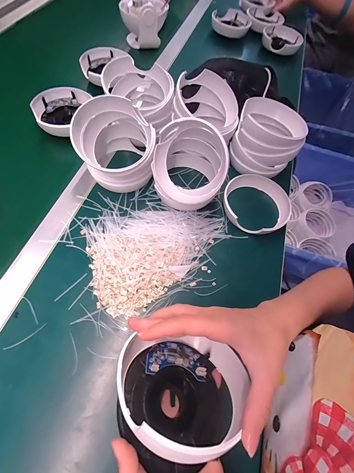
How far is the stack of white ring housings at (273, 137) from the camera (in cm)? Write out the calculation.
Opposite edges: (267, 98), (240, 174)
Physical size ≈ 15.0 cm
Apparent size = √((267 - 240)² + (174 - 98)²) = 81 px
Focal length ≈ 230 px
Distance = focal length × physical size / apparent size = 230 × 15.0 / 81 = 42.6 cm
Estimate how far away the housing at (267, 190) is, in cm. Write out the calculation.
Opposite edges: (223, 204), (291, 204)
Physical size ≈ 11.8 cm
Apparent size = 291 - 223 = 68 px
Distance = focal length × physical size / apparent size = 230 × 11.8 / 68 = 39.9 cm
